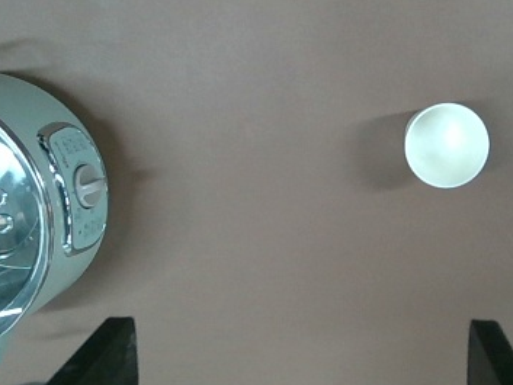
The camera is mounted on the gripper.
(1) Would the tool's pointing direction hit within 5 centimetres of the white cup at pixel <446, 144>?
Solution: no
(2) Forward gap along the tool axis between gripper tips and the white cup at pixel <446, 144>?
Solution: approx. 361 millimetres
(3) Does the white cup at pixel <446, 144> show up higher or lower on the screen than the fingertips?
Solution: higher
